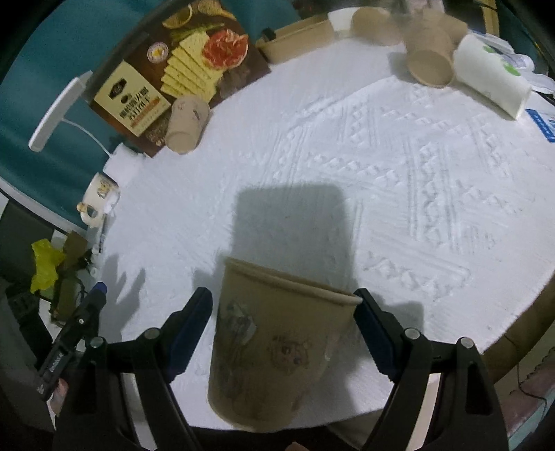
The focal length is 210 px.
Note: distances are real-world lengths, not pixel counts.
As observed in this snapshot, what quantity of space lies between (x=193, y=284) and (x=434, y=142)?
0.26 meters

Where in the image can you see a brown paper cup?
(273, 347)

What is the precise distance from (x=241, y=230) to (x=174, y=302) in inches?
4.11

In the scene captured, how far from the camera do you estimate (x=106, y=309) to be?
10.36 inches

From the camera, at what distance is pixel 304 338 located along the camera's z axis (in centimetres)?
8.1

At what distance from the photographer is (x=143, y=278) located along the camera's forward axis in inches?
9.20

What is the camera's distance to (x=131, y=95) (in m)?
0.27

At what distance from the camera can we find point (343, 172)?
0.538 feet

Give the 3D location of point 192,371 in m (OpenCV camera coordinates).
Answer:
(-0.080, 0.126, 0.151)

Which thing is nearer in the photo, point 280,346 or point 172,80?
point 280,346

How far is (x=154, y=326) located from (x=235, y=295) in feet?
0.57

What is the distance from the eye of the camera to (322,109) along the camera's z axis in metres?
0.21

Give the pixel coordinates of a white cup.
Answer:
[489,74]

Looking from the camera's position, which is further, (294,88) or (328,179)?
(294,88)

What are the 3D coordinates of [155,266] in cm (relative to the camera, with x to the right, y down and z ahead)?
(-15.6, 4.3, 23.0)

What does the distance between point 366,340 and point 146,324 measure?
23.6 cm

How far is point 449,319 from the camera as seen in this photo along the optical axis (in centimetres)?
9.0

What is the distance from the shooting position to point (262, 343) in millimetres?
83

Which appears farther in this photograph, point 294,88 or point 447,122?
point 294,88
